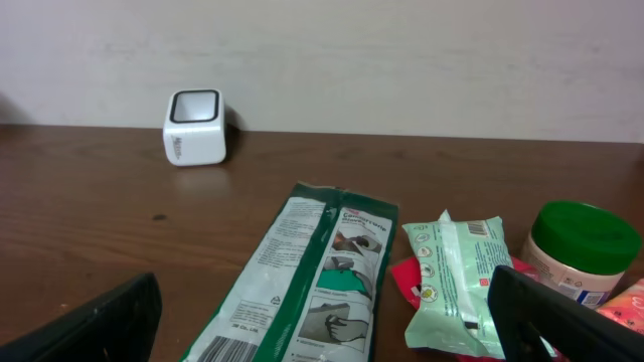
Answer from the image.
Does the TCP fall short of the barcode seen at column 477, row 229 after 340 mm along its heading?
No.
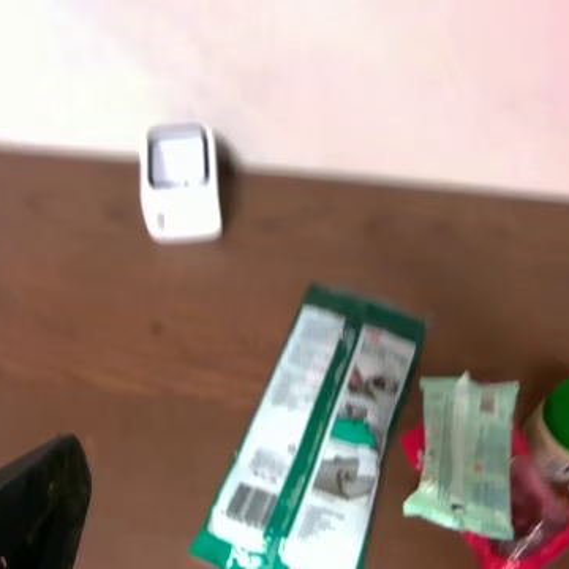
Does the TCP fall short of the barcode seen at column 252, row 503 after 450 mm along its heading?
No.
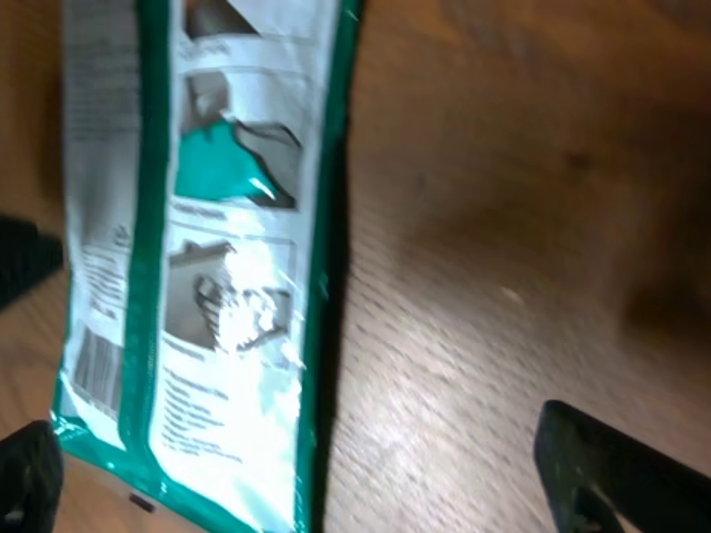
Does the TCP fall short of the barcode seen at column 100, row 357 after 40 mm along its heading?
Yes.
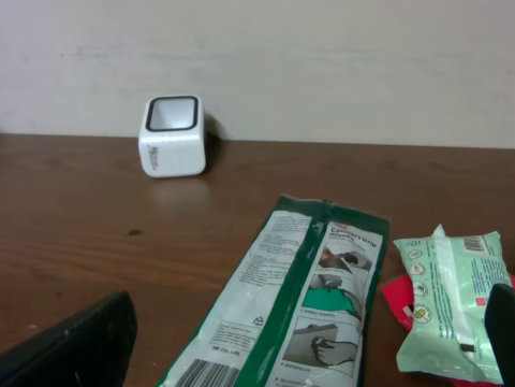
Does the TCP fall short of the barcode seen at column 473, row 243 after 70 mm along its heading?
Yes.
